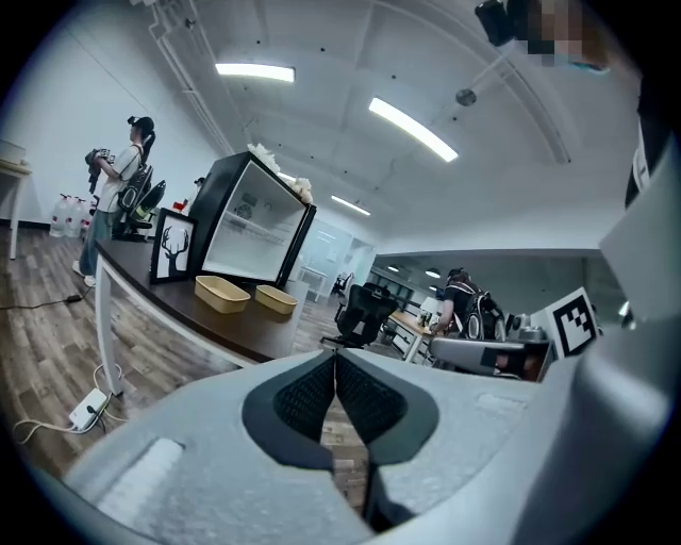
<question>What distance is the surface at (312,129) from the camera at?
[A] 10ft [B] 5ft [C] 3ft</question>
<answer>[A] 10ft</answer>
<question>What distance is the surface at (347,161) from the camera at?
[A] 18ft [B] 8ft [C] 12ft</question>
<answer>[C] 12ft</answer>
<question>What distance is the surface at (396,202) from the camera at?
[A] 25ft [B] 14ft</question>
<answer>[B] 14ft</answer>
